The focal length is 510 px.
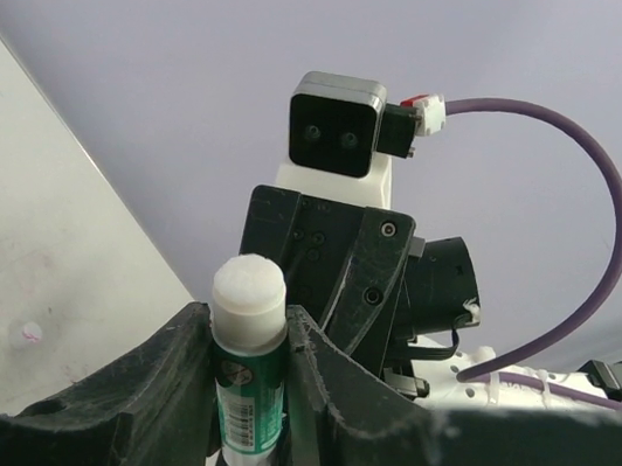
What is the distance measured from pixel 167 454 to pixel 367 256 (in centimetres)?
15.0

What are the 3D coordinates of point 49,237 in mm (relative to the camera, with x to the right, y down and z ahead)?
(-281, 5, 519)

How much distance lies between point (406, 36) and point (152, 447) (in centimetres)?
64.0

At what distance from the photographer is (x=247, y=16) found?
628mm

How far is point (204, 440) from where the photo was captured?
122mm

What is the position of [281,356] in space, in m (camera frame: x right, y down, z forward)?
(-0.008, 0.032, 0.127)

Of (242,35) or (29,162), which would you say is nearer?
(29,162)

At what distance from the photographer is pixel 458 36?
2.093ft

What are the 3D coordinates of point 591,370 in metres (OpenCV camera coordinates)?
(0.236, 0.118, 0.444)

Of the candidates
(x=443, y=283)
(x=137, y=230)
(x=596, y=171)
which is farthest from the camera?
(x=596, y=171)

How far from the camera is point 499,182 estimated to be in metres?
0.727

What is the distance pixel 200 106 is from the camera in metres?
0.676

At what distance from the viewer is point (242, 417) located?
0.451 ft

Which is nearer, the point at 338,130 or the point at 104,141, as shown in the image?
the point at 338,130

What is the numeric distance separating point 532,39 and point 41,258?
62.0 centimetres

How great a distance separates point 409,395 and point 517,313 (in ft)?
1.817

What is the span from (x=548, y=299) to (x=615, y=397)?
1.336ft

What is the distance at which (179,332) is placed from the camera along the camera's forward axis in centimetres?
11.1

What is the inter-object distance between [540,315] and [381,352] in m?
0.696

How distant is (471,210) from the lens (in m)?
0.745

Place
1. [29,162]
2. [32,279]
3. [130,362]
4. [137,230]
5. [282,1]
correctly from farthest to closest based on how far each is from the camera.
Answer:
[137,230], [282,1], [29,162], [32,279], [130,362]

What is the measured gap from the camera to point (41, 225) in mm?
518
